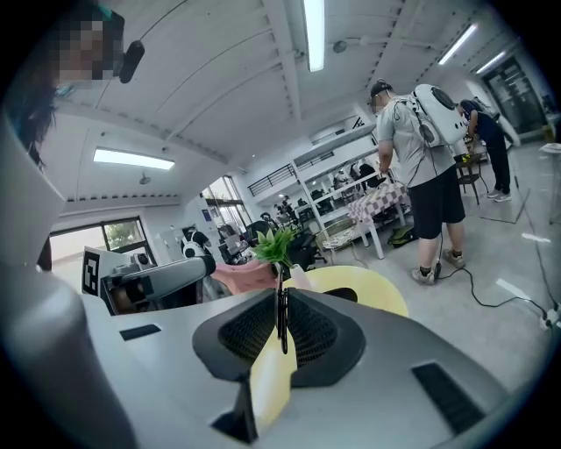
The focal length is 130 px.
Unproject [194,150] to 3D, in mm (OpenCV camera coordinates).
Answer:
(-1503, -1286, 1901)

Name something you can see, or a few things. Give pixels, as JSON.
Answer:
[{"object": "case", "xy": [341, 295]}]

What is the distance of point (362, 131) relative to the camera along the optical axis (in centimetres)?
199.5

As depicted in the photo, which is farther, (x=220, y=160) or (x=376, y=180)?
(x=376, y=180)

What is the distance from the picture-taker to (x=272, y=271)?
5.228ft

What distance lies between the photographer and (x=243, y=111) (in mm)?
1795

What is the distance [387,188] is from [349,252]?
114.7 centimetres

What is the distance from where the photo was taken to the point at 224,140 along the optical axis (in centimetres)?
228.3

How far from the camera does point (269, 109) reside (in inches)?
78.04

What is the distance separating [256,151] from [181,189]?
7.432 feet

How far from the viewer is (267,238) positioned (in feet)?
1.461

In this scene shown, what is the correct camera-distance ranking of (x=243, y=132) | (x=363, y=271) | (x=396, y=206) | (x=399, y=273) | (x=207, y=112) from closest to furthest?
(x=363, y=271) → (x=399, y=273) → (x=207, y=112) → (x=396, y=206) → (x=243, y=132)

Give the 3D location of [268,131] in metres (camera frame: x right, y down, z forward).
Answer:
(-0.270, -2.095, 2.628)

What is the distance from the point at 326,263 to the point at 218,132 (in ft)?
9.692

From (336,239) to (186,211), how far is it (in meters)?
4.079

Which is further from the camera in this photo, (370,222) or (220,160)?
(220,160)

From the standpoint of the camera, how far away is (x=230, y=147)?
260.4 centimetres

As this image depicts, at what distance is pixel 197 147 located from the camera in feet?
6.518
